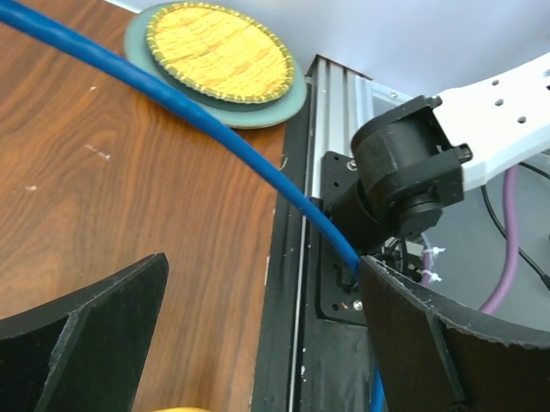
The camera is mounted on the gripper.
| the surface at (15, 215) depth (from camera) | 0.251 metres |
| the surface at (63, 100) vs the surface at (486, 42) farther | the surface at (486, 42) |
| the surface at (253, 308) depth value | 0.283 metres |
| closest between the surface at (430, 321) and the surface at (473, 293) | the surface at (430, 321) |
